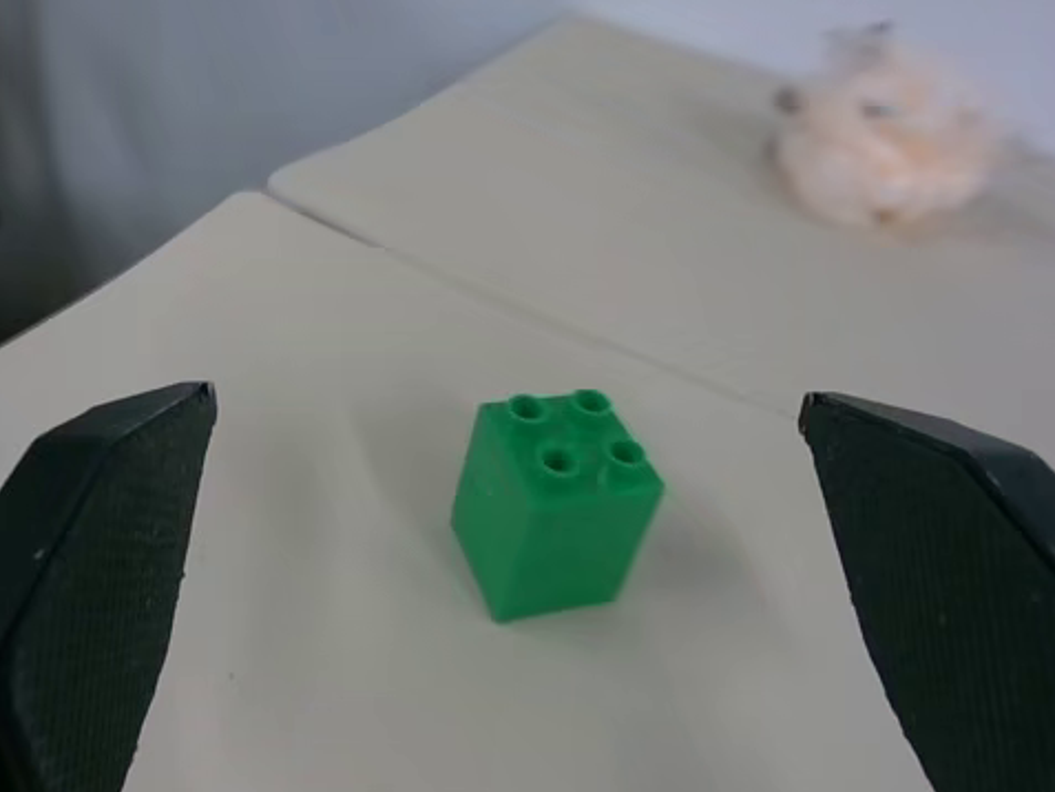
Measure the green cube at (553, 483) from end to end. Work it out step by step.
Real size ~ 4.6 cm
Endpoints: (538, 397), (576, 606)
Apparent size = sqrt((576 - 538)**2 + (606 - 397)**2) = 212 px
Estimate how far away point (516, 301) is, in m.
0.291
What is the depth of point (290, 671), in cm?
16.8
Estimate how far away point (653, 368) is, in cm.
27.0
